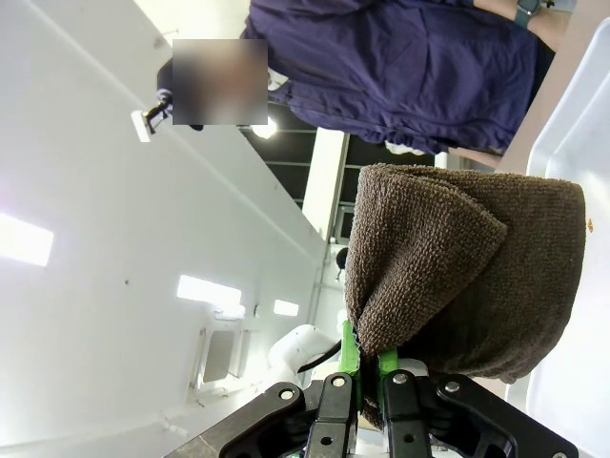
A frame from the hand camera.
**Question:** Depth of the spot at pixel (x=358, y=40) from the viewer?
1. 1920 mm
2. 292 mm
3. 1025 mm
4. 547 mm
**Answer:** 4

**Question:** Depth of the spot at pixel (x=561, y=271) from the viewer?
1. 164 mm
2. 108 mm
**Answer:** 2

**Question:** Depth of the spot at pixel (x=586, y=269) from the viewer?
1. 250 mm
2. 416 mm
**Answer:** 1

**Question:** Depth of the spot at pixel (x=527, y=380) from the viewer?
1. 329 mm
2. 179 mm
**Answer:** 1

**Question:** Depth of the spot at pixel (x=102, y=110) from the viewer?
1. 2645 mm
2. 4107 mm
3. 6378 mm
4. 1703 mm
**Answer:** 4

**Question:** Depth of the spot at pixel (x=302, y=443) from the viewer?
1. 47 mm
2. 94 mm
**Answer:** 2

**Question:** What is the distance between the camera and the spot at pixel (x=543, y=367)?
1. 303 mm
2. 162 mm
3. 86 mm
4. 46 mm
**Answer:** 1

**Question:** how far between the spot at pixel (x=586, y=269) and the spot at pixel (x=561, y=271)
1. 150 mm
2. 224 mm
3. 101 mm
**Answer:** 2

